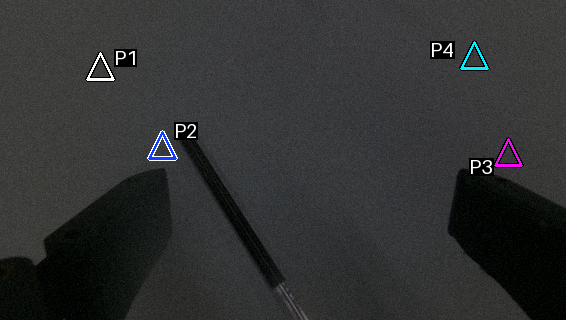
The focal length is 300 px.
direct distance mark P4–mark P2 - 0.208 m
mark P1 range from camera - 0.192 m
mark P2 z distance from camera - 0.169 m
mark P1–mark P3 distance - 0.255 m
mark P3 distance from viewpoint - 0.167 m
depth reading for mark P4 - 0.195 m
